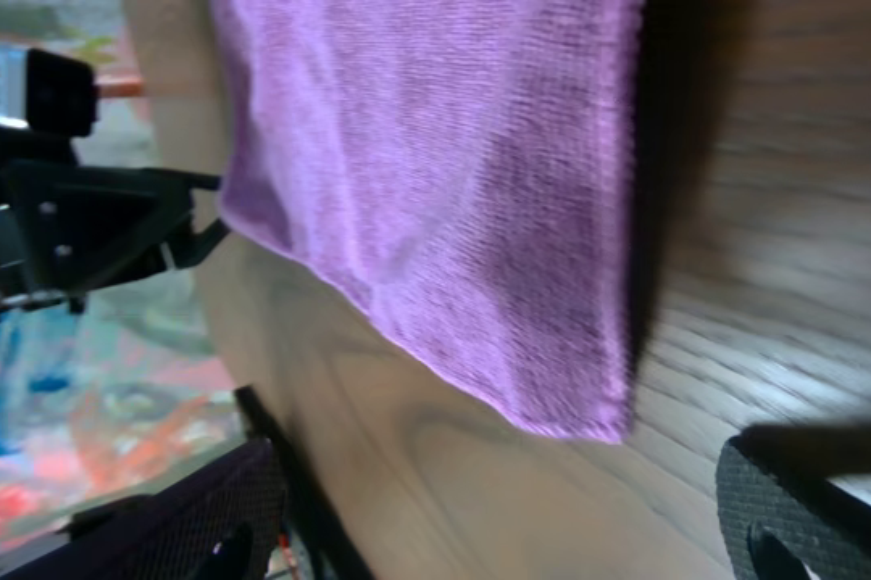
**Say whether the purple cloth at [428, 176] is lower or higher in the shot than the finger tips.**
Higher.

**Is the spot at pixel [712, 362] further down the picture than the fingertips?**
No.

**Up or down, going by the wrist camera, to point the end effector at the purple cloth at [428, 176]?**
Up.

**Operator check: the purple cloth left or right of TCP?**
Left.

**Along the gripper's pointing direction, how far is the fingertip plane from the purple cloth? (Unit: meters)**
About 0.075 m.

